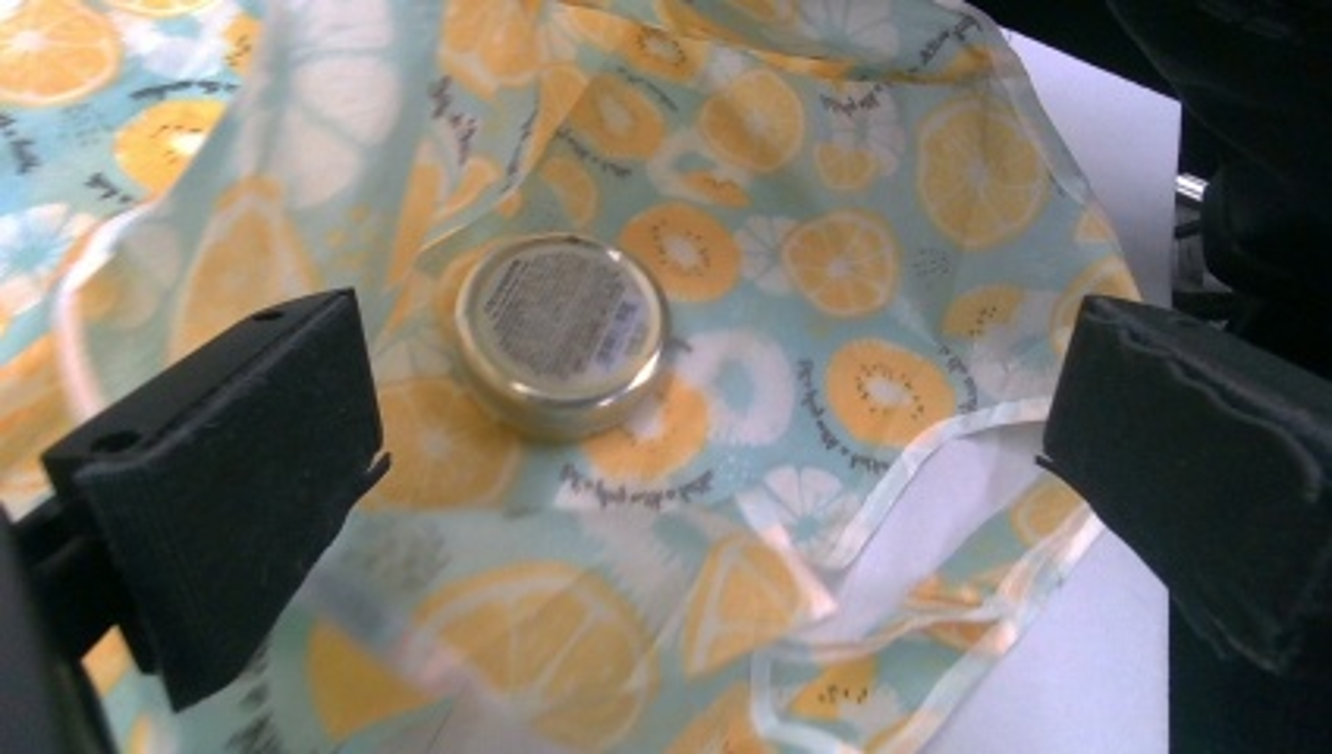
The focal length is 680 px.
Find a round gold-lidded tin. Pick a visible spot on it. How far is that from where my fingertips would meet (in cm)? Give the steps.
Where the fingertips would meet: pixel (696, 347), depth ≈ 10.8 cm
Round gold-lidded tin: pixel (560, 306), depth ≈ 21.9 cm
Forward = object depth - fingertip depth = 21.9 - 10.8 = 11.1 cm
Right of the fingertips ≈ -3.9 cm
Down from the fingertips ≈ -1.8 cm
Straight-line distance = sqrt(forward^2 + right^2 + down^2) = sqrt(11.1^2 + (-3.9)^2 + (-1.8)^2) = 11.9 cm
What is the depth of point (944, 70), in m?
0.205
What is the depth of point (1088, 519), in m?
0.232
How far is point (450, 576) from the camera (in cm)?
18.6
